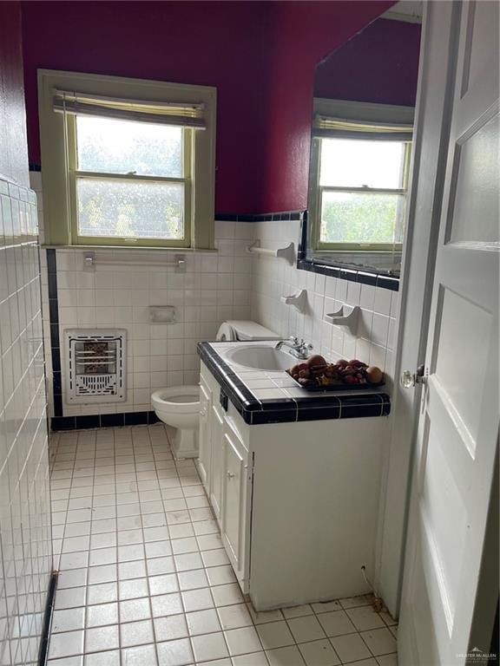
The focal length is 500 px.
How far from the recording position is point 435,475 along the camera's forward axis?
141cm

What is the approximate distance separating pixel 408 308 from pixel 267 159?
1.96m

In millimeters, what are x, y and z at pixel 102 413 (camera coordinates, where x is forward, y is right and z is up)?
(3537, -1045, -570)

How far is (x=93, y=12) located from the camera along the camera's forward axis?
3.02 m

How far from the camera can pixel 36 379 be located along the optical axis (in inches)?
64.2

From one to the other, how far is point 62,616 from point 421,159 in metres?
2.06

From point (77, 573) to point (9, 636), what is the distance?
41.5 inches

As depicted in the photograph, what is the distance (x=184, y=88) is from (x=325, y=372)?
230 cm

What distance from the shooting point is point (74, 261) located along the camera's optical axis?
10.8ft

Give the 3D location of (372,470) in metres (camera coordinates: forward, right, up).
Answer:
(1.92, 0.47, -0.53)

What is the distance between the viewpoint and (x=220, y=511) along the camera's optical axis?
2254 mm

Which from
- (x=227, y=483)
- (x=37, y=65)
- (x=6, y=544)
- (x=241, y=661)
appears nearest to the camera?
(x=6, y=544)

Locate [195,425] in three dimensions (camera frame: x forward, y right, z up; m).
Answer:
(3.04, -0.33, -0.56)

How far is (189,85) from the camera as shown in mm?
3264

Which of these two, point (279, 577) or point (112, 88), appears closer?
point (279, 577)

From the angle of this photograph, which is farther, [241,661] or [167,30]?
[167,30]

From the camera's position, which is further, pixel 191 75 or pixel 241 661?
pixel 191 75

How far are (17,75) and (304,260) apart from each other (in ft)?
5.22

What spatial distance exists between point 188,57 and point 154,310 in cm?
168

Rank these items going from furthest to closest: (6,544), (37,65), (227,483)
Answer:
(37,65) → (227,483) → (6,544)

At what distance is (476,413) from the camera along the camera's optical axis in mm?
1032

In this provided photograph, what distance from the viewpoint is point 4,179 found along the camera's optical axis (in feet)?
3.84

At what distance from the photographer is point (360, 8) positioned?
2.13 m
